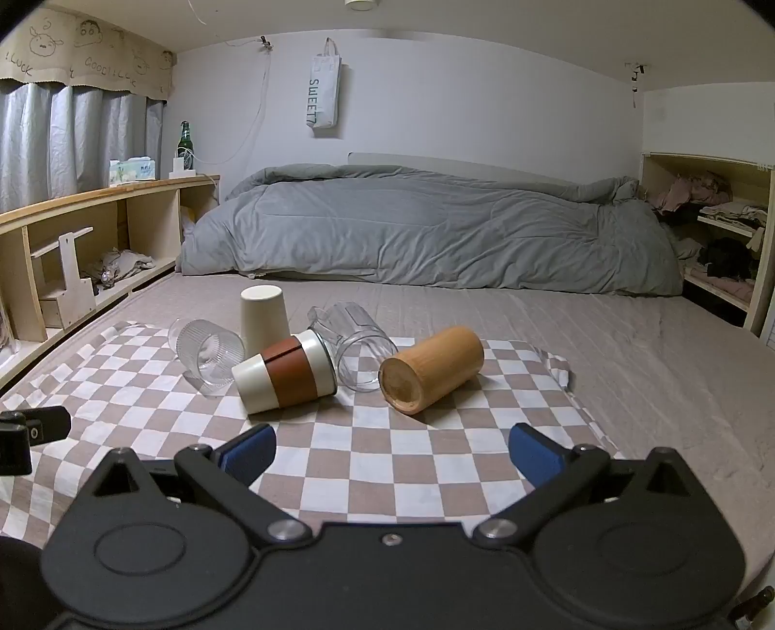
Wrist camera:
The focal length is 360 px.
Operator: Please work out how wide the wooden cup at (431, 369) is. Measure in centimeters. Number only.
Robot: 6
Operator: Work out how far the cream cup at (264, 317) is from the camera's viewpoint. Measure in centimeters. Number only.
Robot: 42
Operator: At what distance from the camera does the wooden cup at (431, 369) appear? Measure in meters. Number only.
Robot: 0.37
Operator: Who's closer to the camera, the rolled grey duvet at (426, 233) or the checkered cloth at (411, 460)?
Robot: checkered cloth
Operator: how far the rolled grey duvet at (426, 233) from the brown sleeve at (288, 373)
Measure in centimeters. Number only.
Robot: 83
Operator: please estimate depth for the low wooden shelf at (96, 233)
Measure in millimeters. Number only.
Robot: 830
